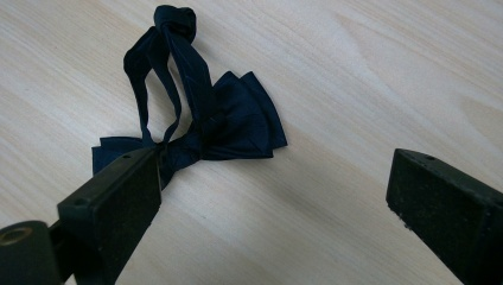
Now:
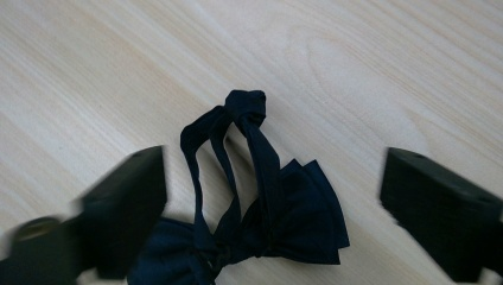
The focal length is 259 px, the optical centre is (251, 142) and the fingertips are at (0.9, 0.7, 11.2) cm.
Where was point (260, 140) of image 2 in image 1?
[184, 47]
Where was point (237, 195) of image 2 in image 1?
[181, 108]
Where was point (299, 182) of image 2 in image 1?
[234, 91]
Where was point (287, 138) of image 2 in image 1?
[225, 55]
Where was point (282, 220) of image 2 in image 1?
[215, 120]
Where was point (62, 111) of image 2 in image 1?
[22, 55]
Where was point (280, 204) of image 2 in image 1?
[212, 107]
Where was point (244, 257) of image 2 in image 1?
[190, 160]
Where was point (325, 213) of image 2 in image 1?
[259, 115]
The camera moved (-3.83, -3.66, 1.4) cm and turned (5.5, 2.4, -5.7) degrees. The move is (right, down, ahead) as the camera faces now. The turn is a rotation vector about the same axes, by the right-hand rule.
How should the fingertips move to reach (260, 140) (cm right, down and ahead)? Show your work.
Same point in image 1: (184, 47)
Lens distortion: small
With the camera's turn undone = (184, 47) rotated by (-5.5, -2.4, 5.7) degrees = (183, 67)
Disparity in x = 183 − 260 = -77 px
Pixels from centre = 183 − 251 = -68 px
Depth = (focal length × move right − pixels from centre × move ahead) / disparity = (259 × (-3.83) − (-68) × 1.4) / (-77) = (-991.97 − (-95.2)) / (-77) = -896.77 / (-77) = 11.6 cm
Right of the camera = (x − centre x) × depth / focal length = (260 − 251) × 11.6 / 259 = 0.4 cm
Down from the camera = (y − centre y) × depth / focal length = (140 − 142) × 11.6 / 259 = -0.1 cm
Offset = (right, down, depth) − fingertips = (0.4, -0.1, 11.6) − (0.9, 0.7, 11.2) = (-0.5, -0.8, 0.4) cm
Would closing now pinch that exact spot? maybe
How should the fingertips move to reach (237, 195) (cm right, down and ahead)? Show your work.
Same point in image 1: (181, 108)
Lens distortion: small
With the camera's turn undone = (181, 108) rotated by (-5.5, -2.4, 5.7) degrees = (172, 125)
Disparity in y = 125 − 195 = -70 px
Pixels from centre = 125 − 142 = -17 px
Depth = (focal length × move down − pixels from centre × move ahead) / disparity = (259 × (-3.66) − (-17) × 1.4) / (-70) = (-947.94 − (-23.8)) / (-70) = -924.14 / (-70) = 13.2 cm
Right of the camera = (x − centre x) × depth / focal length = (237 − 251) × 13.2 / 259 = -0.7 cm
Down from the camera = (y − centre y) × depth / focal length = (195 − 142) × 13.2 / 259 = 2.7 cm
Offset = (right, down, depth) − fingertips = (-0.7, 2.7, 13.2) − (0.9, 0.7, 11.2) = (-1.6, 2.0, 2.0) cm
Would closing now pinch that exact spot? no
